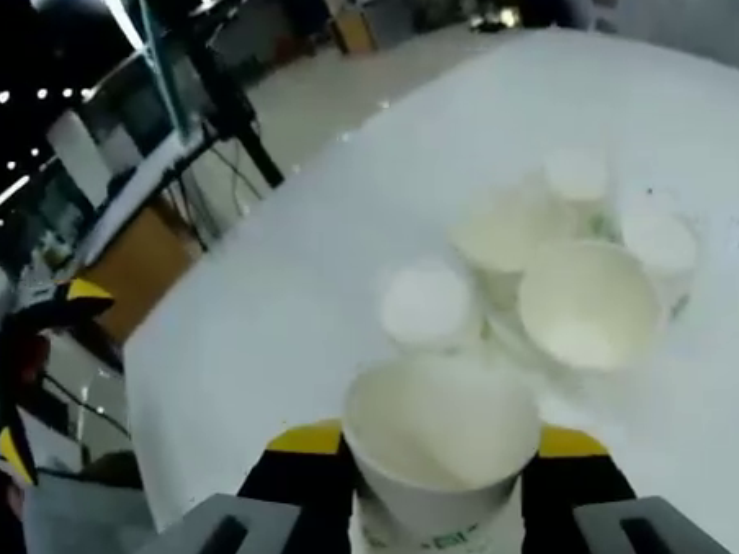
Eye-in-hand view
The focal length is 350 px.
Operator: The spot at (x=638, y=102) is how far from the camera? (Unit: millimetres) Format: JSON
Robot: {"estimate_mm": 347}
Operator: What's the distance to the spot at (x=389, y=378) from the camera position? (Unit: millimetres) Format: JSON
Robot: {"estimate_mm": 110}
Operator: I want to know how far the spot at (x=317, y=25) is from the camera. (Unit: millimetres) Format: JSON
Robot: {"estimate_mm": 4749}
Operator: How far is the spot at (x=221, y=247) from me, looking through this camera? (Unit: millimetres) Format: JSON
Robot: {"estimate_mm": 511}
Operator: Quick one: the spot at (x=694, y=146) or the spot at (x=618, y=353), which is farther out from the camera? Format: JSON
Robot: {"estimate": "spot at (x=694, y=146)"}
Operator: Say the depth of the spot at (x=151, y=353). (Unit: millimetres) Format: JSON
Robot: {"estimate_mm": 426}
